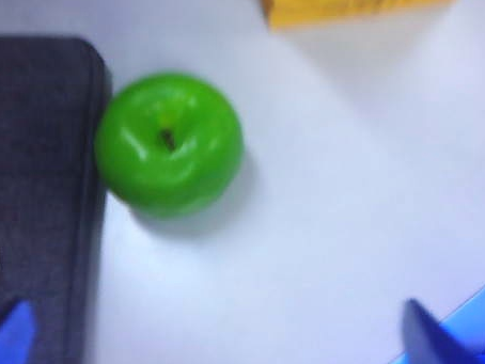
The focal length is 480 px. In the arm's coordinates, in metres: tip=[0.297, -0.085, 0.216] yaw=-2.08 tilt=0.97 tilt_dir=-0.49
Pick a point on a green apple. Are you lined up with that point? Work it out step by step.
Green apple: pixel (169, 144)
Where the gripper would land if it went straight down: (247, 337)
Offset right in the picture: about -0.041 m
Offset up in the picture: about 0.085 m
Picture right, in the arm's axes = (cos(yaw), sin(yaw)) = (cos(-2.08), sin(-2.08)) = (-0.487, -0.873)
Picture up, in the arm's axes = (-sin(yaw), cos(yaw)) = (0.873, -0.487)
Move = offset right * picture right + offset up * picture up = -0.041 * (-0.487, -0.873) + 0.085 * (0.873, -0.487) = (0.094, -0.006) m
Goal = tip + move = (0.297, -0.085) + (0.094, -0.006) = (0.391, -0.091) m
Length of the move = sqrt(0.094^2 + (-0.006)^2) = 0.094 m
Lined up (within 0.02 m)? 0.094 >= 0.02, so no
